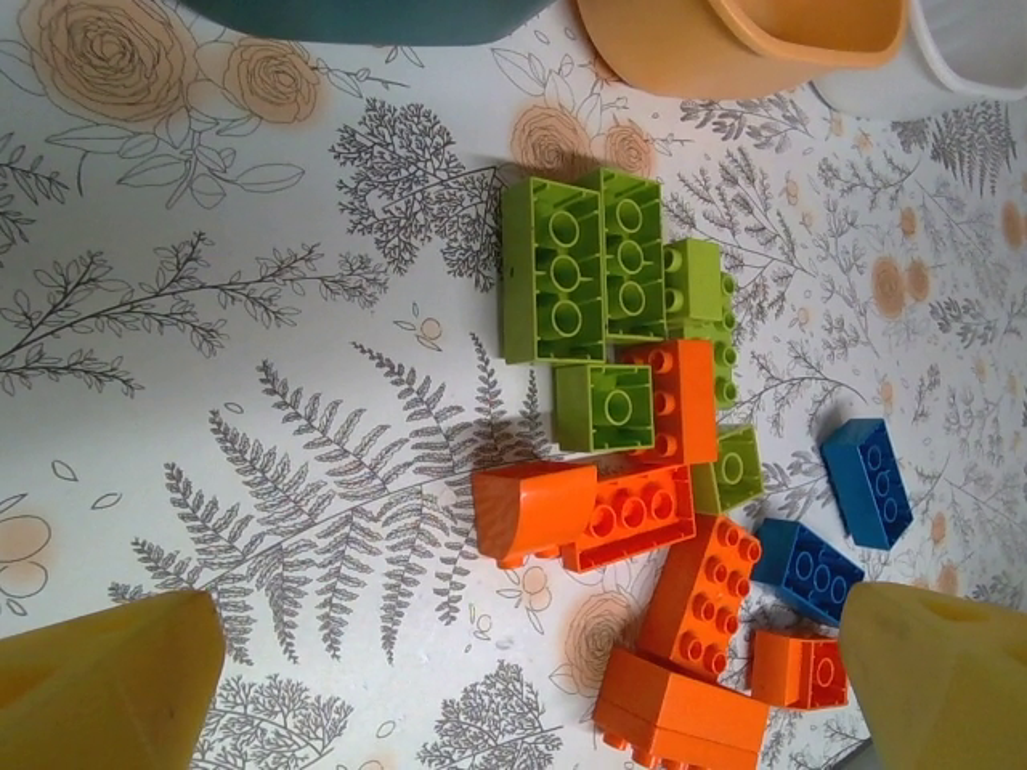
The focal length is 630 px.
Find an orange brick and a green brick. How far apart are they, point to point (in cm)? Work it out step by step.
Orange brick: pixel (690, 624), depth ≈ 24.9 cm
Green brick: pixel (604, 400), depth ≈ 22.8 cm
Offset across the image ≈ 9.8 cm
Depth offset = 24.9 - 22.8 = 2.1 cm
Straight-line distance = √(offset across the image² + depth offset²) = √(9.8² + 2.1²) = 10.0 cm
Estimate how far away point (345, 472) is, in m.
0.196
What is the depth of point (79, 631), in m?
0.077
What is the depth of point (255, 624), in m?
0.179
